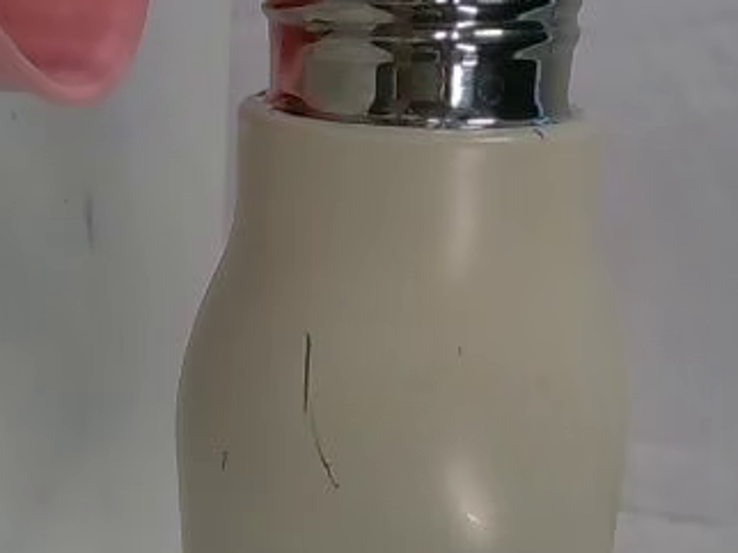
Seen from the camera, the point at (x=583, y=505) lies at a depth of 0.121 m.
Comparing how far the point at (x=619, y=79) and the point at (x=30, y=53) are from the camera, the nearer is the point at (x=30, y=53).
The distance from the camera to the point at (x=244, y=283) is 0.115 m.
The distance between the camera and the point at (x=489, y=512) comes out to 0.111 m.
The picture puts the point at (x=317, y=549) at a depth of 0.114 m.
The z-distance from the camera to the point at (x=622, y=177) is 0.520 m.
